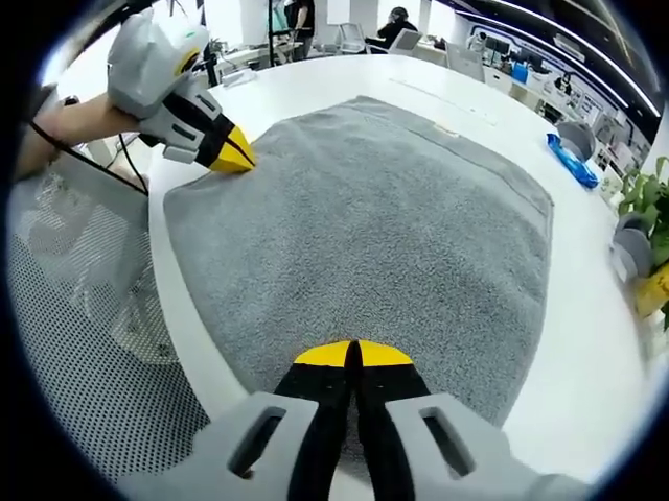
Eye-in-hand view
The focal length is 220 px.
Distance from camera to the surface at column 444, row 96 minus distance to the surface at column 350, row 330: what is it? 26.6 centimeters
Distance from camera to the surface at column 336, row 97 minus distance to the surface at column 507, row 253: what is it? 17.8 centimeters
How long would a straight line from the surface at column 491, row 259 to the surface at column 434, row 260 be? 5.4 centimeters
How distant is the surface at column 217, row 104 from the surface at column 444, row 96? 46.5 centimeters
Estimate depth: the surface at column 217, row 104. 16.3 centimeters
Could you tell me how far apart the surface at column 336, row 97 and the surface at column 507, row 253 really are? 35.9 centimeters
Checking: how far is the surface at column 491, row 259 from my camera right now? 15.1 centimeters
I want to know how far the surface at column 434, row 260 is from the camera. 15.0 centimeters
